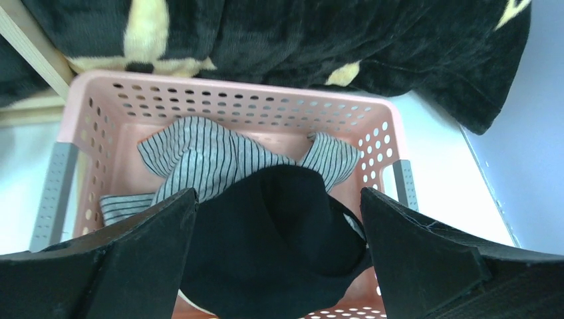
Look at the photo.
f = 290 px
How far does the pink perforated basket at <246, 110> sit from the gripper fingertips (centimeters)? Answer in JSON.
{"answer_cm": 15.6}
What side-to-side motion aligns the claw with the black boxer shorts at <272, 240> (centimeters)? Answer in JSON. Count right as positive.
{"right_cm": -0.4}
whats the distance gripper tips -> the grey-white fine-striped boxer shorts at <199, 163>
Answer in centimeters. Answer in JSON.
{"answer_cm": 12.1}
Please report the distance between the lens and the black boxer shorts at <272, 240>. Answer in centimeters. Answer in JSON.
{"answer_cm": 21.2}
